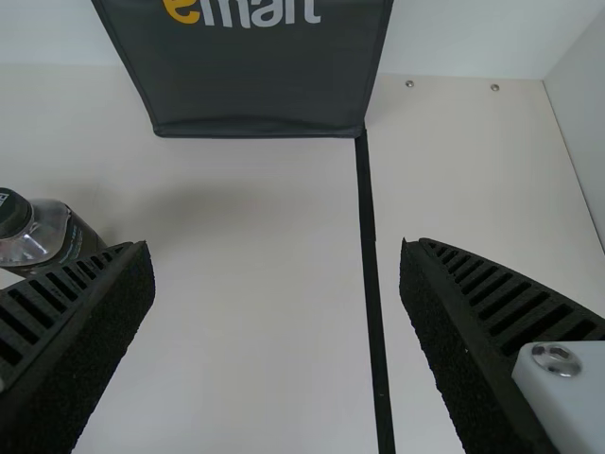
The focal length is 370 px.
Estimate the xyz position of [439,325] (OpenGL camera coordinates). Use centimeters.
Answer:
(3.2, -2.3, -8.6)

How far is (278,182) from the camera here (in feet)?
1.64

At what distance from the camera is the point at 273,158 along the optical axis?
51.6 cm

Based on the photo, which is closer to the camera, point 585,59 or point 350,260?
point 350,260

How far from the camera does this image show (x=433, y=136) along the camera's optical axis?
0.55 meters

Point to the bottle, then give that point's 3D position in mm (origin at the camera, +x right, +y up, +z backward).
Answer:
[43, 236], at (-226, -9, -320)

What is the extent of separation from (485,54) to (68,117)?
627 mm

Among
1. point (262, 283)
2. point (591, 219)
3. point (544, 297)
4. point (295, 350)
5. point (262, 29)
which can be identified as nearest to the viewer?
point (544, 297)

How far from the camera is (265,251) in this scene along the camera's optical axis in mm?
457

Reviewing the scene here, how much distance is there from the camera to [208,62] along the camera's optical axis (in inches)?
15.95

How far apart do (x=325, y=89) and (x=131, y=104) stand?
0.30 metres

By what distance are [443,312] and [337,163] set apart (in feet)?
1.47

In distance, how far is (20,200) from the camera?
301 millimetres

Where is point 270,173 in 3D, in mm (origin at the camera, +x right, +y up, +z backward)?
(-44, 72, -505)

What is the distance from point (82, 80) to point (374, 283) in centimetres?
52.6

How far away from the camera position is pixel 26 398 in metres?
0.06

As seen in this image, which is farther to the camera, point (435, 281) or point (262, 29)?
point (262, 29)

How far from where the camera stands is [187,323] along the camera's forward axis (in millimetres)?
416
